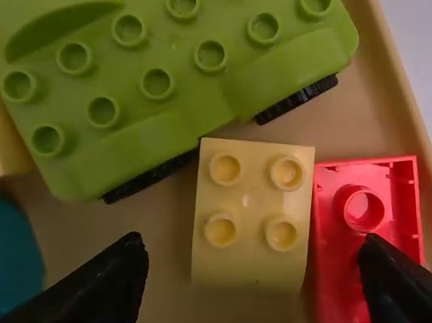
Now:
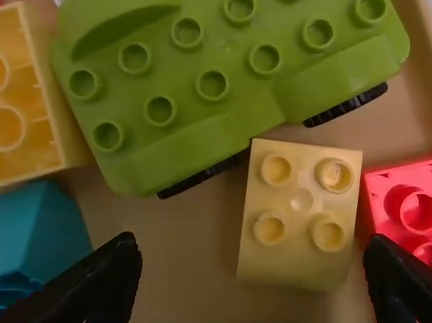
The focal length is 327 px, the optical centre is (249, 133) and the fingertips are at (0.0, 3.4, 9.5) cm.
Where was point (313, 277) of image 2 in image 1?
[270, 278]
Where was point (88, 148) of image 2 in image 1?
[29, 154]
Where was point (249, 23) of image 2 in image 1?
[194, 20]
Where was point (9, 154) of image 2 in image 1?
out of view
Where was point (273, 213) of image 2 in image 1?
[223, 214]
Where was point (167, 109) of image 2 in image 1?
[110, 110]
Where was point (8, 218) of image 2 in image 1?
out of view
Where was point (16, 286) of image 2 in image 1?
out of view
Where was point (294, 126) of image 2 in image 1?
[245, 124]
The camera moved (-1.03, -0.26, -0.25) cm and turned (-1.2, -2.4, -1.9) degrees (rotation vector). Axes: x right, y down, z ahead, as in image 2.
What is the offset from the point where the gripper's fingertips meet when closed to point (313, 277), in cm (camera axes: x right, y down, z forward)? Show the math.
In image 1: (270, 278)
Lens distortion: small
Without the rotation = (270, 278) rotated by (1.2, 2.4, 1.9) degrees = (279, 271)
Shift in x = 279 − 313 = -34 px
Pixels from centre = 279 − 249 = 30 px
Depth = (focal length × move right − pixels from centre × move ahead) / shift = (327 × (-1.03) − 30 × (-0.25)) / (-34) = (-336.81 − (-7.5)) / (-34) = -329.31 / (-34) = 9.7 cm
Right of the camera = (x − centre x) × depth / focal length = (313 − 249) × 9.7 / 327 = 1.9 cm
Down from the camera = (y − centre y) × depth / focal length = (277 − 133) × 9.7 / 327 = 4.3 cm
Offset = (right, down, depth) − fingertips = (1.9, 4.3, 9.7) − (0.0, 3.4, 9.5) = (1.9, 0.9, 0.2) cm
Would closing now pinch that exact spot? yes
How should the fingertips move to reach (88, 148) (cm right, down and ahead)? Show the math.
In image 1: (29, 154)
Lens distortion: small
Without the rotation = (29, 154) rotated by (1.2, 2.4, 1.9) degrees = (48, 140)
Shift in x = 48 − 88 = -40 px
Pixels from centre = 48 − 249 = -201 px
Depth = (focal length × move right − pixels from centre × move ahead) / shift = (327 × (-1.03) − (-201) × (-0.25)) / (-40) = (-336.81 − 50.25) / (-40) = -387.06 / (-40) = 9.7 cm
Right of the camera = (x − centre x) × depth / focal length = (88 − 249) × 9.7 / 327 = -4.8 cm
Down from the camera = (y − centre y) × depth / focal length = (148 − 133) × 9.7 / 327 = 0.4 cm
Offset = (right, down, depth) − fingertips = (-4.8, 0.4, 9.7) − (0.0, 3.4, 9.5) = (-4.8, -3.0, 0.2) cm
Would closing now pinch that exact spot? no
